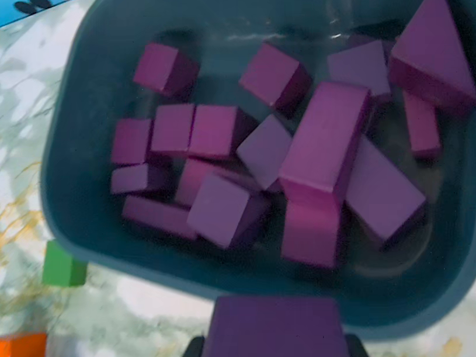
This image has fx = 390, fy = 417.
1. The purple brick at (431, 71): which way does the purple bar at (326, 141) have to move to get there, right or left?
right
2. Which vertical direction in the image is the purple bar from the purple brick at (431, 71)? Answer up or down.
down
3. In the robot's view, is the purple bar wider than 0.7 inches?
yes
